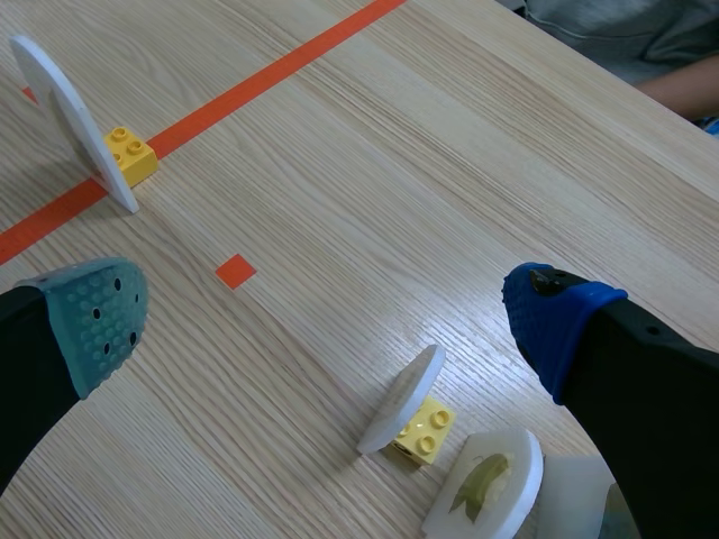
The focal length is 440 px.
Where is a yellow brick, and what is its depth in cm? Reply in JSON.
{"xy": [136, 157], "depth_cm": 29.4}
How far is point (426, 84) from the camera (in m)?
0.388
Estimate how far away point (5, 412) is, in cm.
7.8
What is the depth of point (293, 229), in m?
0.309
